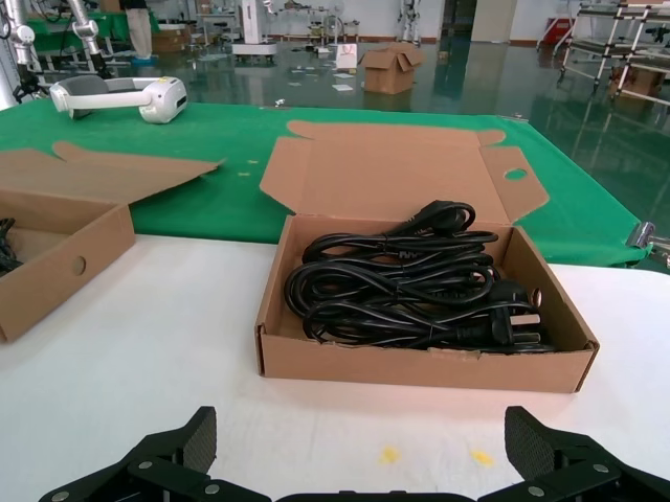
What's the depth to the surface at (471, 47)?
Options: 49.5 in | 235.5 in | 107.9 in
235.5 in
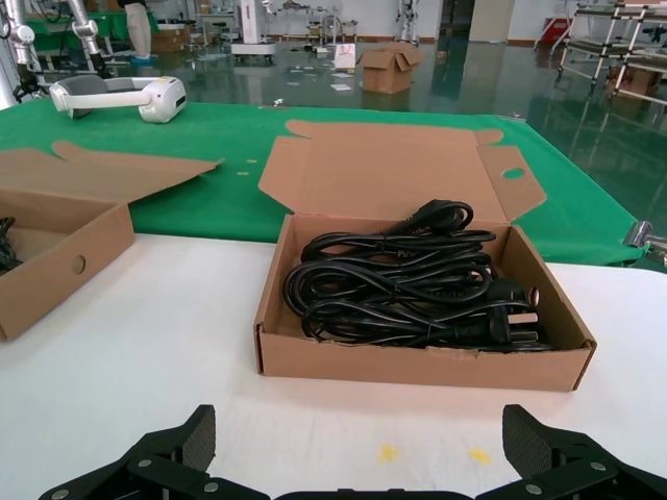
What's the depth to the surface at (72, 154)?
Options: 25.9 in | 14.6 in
25.9 in
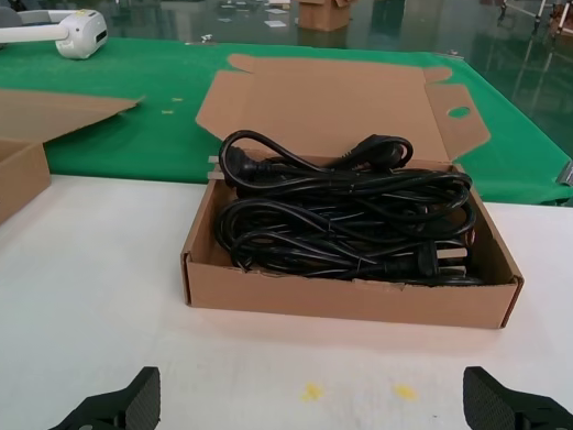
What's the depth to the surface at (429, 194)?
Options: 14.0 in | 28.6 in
14.0 in
